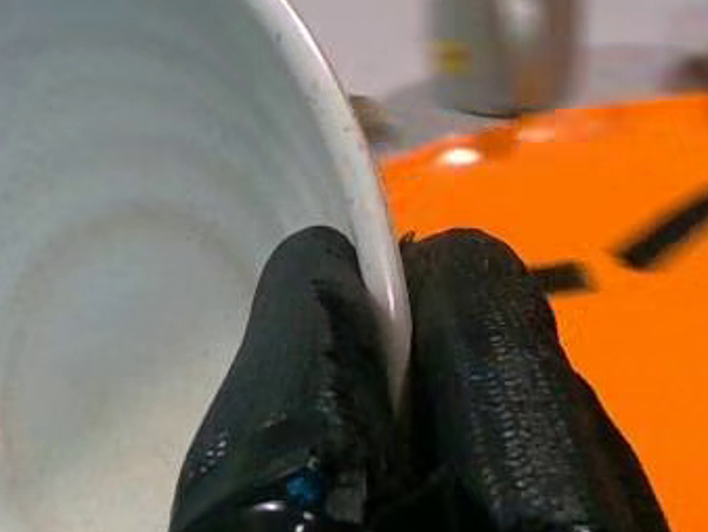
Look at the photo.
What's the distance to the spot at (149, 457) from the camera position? 14.6 cm
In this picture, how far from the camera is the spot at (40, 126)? 14.6 cm
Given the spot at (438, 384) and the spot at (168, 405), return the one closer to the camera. the spot at (438, 384)
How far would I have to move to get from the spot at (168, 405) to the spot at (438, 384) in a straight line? 8.5 cm
